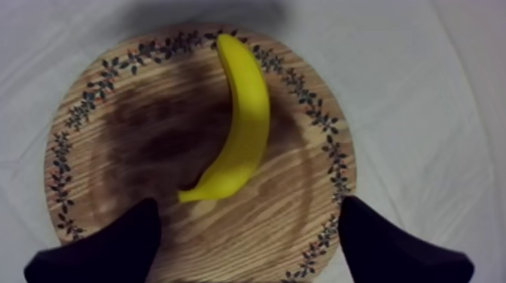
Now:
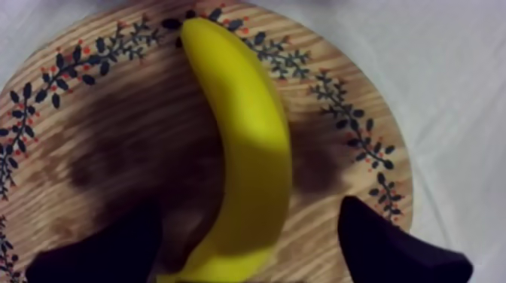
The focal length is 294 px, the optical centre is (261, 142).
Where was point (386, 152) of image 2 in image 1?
[332, 121]
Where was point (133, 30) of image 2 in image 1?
[187, 37]
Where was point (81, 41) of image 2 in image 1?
[156, 38]
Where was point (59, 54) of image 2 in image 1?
[141, 44]
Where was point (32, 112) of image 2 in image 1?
[116, 74]
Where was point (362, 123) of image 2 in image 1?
[315, 101]
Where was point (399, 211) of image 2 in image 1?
[345, 166]
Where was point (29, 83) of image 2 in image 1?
[117, 57]
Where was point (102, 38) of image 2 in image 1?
[169, 38]
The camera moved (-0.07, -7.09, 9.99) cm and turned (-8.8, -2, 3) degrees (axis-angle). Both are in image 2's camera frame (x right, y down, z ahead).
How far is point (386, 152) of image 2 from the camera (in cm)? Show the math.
Same point in image 1: (332, 121)
Lens distortion: too large to triangulate
Depth: about 16.6 cm
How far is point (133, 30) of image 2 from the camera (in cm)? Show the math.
Same point in image 1: (187, 37)
Lens distortion: too large to triangulate
Depth: about 12.2 cm
